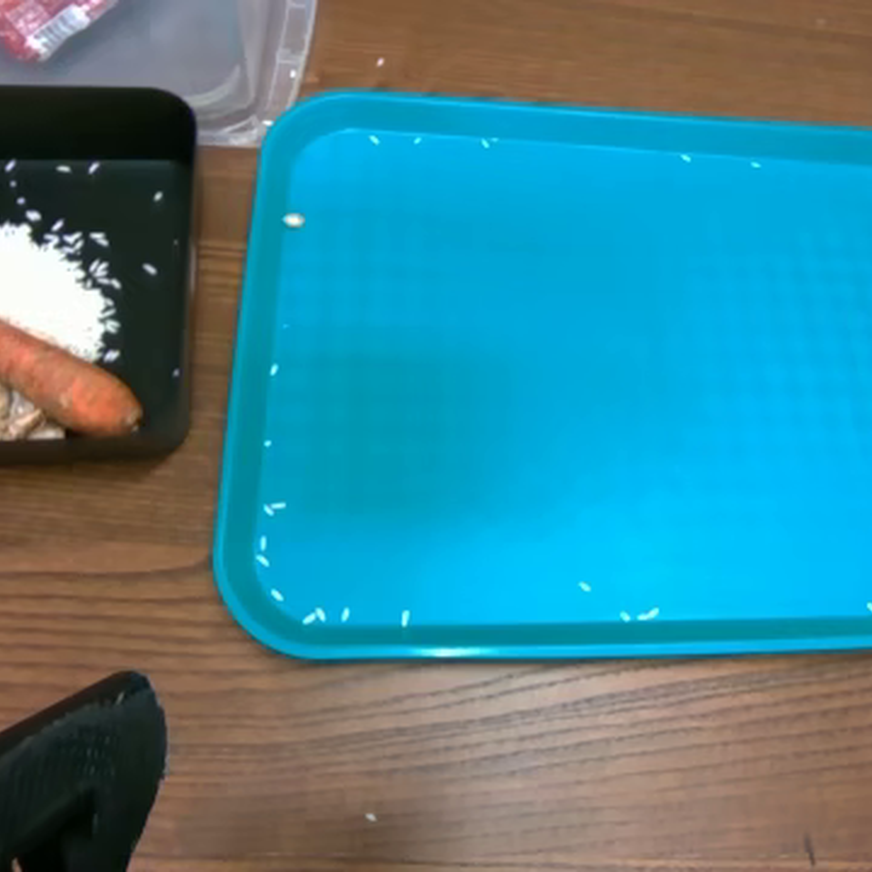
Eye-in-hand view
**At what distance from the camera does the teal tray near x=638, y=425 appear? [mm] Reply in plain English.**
It's 391 mm away.

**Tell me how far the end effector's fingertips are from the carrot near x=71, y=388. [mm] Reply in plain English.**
Roughly 307 mm.

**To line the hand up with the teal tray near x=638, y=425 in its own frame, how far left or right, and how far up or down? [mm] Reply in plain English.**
You'd move 48 mm right and 94 mm down.

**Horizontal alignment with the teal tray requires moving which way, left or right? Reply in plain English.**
Confirmed: right.

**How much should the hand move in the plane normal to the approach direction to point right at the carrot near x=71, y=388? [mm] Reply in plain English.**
Shift 196 mm left and 53 mm down.

